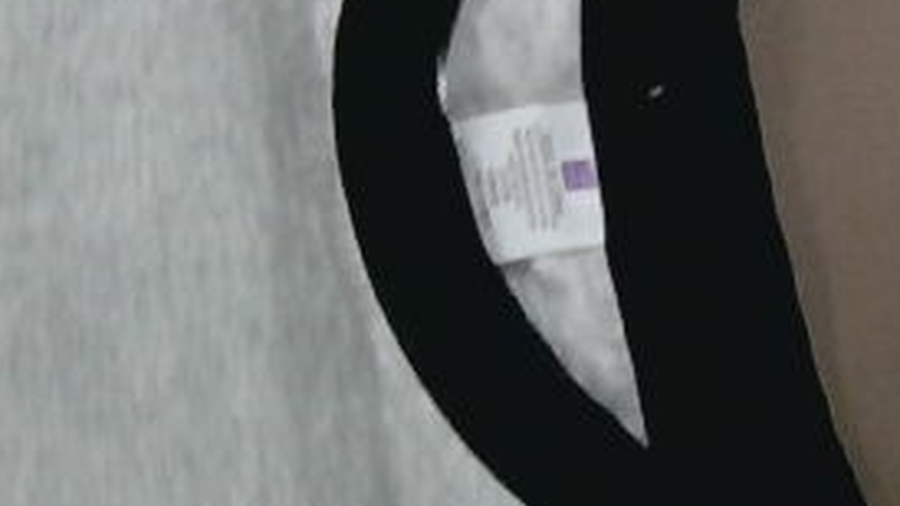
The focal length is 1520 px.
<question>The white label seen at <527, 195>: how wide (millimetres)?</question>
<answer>My estimate is 21 mm.</answer>
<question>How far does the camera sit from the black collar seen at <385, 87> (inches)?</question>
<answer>Its depth is about 10.2 in.</answer>
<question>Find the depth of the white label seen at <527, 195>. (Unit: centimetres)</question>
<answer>Maybe 25.4 cm.</answer>
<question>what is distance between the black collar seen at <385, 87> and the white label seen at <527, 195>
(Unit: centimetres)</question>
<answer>Somewhere around 3.2 cm.</answer>
